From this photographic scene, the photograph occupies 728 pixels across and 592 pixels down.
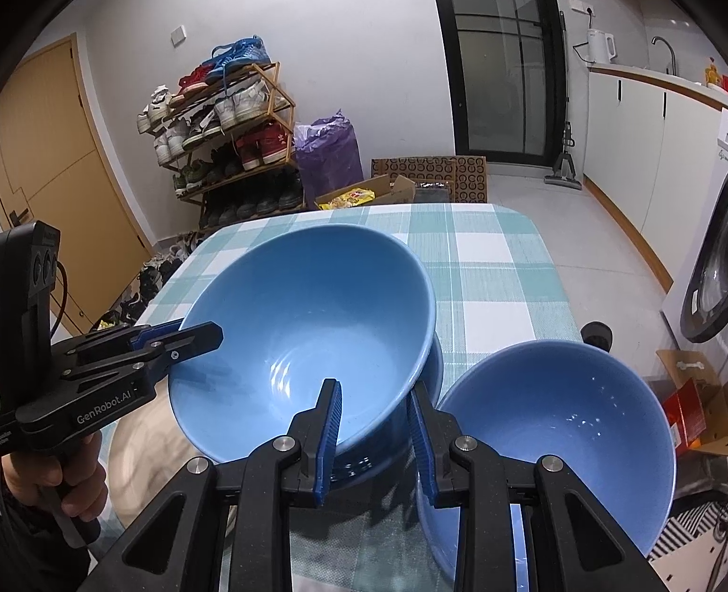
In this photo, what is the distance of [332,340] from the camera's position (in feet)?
0.732

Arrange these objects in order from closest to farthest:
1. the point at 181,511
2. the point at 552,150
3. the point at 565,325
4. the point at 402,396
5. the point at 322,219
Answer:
the point at 181,511 → the point at 402,396 → the point at 565,325 → the point at 322,219 → the point at 552,150

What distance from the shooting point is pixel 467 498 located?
5.7 cm

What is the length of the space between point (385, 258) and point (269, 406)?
0.429ft

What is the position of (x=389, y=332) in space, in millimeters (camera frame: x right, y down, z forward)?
(17, 25, 195)

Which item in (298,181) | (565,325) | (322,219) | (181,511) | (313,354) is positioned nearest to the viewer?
(181,511)

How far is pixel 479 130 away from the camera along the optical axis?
1.522 metres

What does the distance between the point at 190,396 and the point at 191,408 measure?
1.1 cm

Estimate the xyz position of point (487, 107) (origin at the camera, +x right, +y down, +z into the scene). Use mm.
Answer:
(743, -1177, 1393)

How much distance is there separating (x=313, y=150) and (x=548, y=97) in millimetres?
1528

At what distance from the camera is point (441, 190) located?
3.550 feet

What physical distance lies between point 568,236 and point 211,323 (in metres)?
1.431

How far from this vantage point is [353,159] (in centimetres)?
106.4

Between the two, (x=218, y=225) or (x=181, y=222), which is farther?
(x=181, y=222)

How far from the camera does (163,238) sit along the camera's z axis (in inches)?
70.92

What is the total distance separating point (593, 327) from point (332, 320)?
0.861 metres

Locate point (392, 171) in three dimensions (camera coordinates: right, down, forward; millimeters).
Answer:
(117, -530, 1149)

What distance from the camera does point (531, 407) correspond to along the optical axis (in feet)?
0.570

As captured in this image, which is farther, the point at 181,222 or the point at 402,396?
the point at 181,222

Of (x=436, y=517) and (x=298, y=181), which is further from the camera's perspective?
(x=298, y=181)

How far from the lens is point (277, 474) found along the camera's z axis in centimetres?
6.3

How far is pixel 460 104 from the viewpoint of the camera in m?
1.417

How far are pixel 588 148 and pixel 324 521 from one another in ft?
7.037
